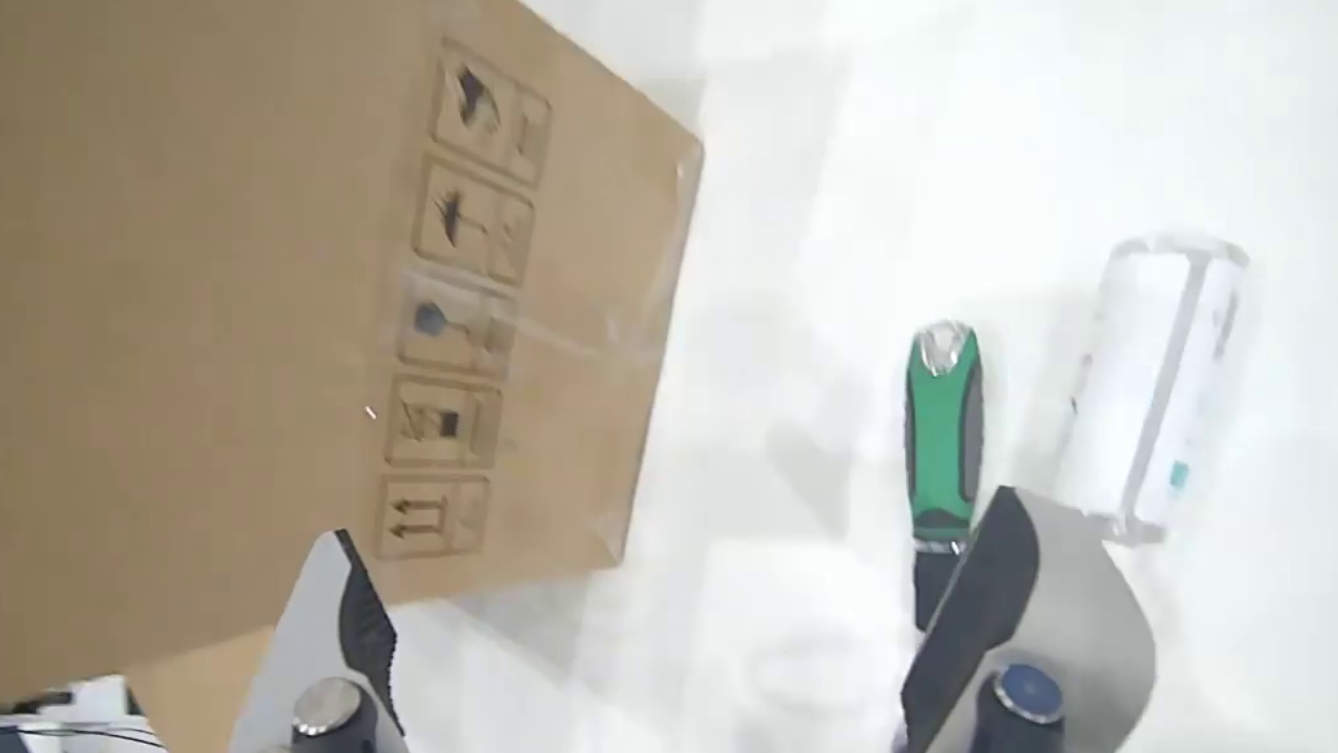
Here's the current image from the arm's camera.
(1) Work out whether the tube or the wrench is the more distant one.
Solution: My answer is the wrench.
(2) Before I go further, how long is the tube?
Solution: Maybe 101 millimeters.
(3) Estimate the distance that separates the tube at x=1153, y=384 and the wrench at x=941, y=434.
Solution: I'd say 72 millimeters.
